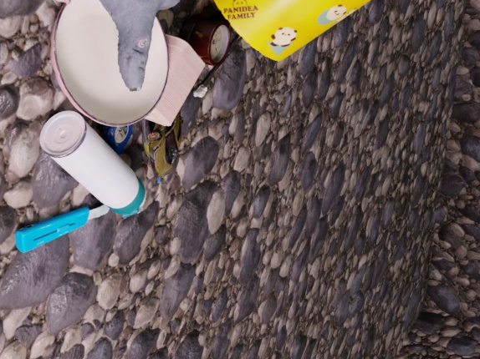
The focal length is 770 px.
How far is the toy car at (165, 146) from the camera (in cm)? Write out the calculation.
Edge pixels: (178, 114), (160, 178)
Physical size across the view ≈ 10.3 cm
Apparent size = √((178 − 160)² + (178 − 114)²) = 66 px
Depth = focal length × physical size ÷ apparent size = 770 × 10.3 ÷ 66 = 120.2 cm
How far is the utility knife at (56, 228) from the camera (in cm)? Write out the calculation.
Edge pixels: (15, 247), (107, 206)
Physical size across the view ≈ 14.1 cm
Apparent size = √((107 − 15)² + (247 − 206)²) = 101 px
Depth = focal length × physical size ÷ apparent size = 770 × 14.1 ÷ 101 = 107.5 cm
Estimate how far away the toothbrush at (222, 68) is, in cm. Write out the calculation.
Edge pixels: (243, 46), (195, 98)
Physical size across the view ≈ 12.4 cm
Apparent size = √((243 − 195)² + (98 − 46)²) = 71 px
Depth = focal length × physical size ÷ apparent size = 770 × 12.4 ÷ 71 = 134.5 cm
